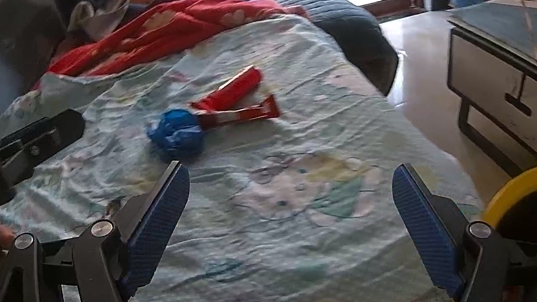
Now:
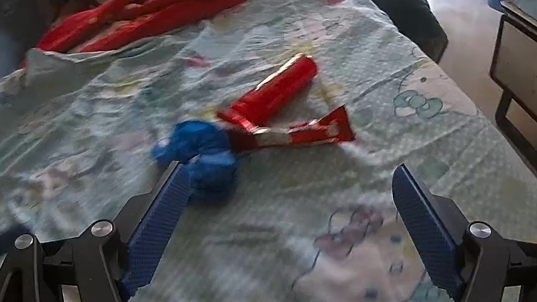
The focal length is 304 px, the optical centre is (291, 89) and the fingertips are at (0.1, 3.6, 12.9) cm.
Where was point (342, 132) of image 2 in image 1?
[271, 110]
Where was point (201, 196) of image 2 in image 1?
[179, 153]
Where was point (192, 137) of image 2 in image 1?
[174, 120]
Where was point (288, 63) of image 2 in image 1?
[242, 72]
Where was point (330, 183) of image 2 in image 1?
[263, 142]
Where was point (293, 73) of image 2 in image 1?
[244, 78]
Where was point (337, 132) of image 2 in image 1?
[268, 110]
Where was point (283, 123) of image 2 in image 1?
[235, 109]
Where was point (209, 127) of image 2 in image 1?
[187, 113]
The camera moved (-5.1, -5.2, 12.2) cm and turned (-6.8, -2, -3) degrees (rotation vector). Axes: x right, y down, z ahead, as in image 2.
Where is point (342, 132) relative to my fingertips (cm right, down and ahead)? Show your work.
Same point in image 1: (271, 110)
Lens distortion: small
Corrected for the turn = (271, 110) rotated by (6.8, 2, 3) degrees = (282, 73)
Disparity in x = 282 - 342 = -60 px
Pixels from centre = 282 - 291 = -9 px
Depth = (focal length * move right - pixels from centre * move ahead) / disparity = (304 * (-5.1) - (-9) * 12.2) / (-60) = (-1550.4 - (-109.8)) / (-60) = -1440.6 / (-60) = 24.0 cm
Right of the camera = (x - centre x) * depth / focal length = (342 - 291) * 24.0 / 304 = 4.0 cm
Down from the camera = (y - centre y) * depth / focal length = (132 - 89) * 24.0 / 304 = 3.4 cm
From the fingertips = (right, down, depth) - fingertips = (4.0, 3.4, 24.0) - (0.1, 3.6, 12.9) = (3.9, -0.2, 11.1) cm
Between the fingers? no
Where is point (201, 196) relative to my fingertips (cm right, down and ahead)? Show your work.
Same point in image 1: (179, 153)
Lens distortion: noticeable, but triangulation still works here
Corrected for the turn = (179, 153) rotated by (6.8, 2, 3) degrees = (190, 110)
Disparity in y = 110 - 196 = -86 px
Pixels from centre = 110 - 89 = 21 px
Depth = (focal length * move down - pixels from centre * move ahead) / disparity = (304 * (-5.2) - 21 * 12.2) / (-86) = (-1580.8 - 256.2) / (-86) = -1837 / (-86) = 21.4 cm
Right of the camera ~ -6.9 cm
Down from the camera ~ 8.2 cm
From the fingertips = (right, down, depth) - fingertips = (-6.9, 8.2, 21.4) - (0.1, 3.6, 12.9) = (-7.0, 4.6, 8.5) cm
Between the fingers? no
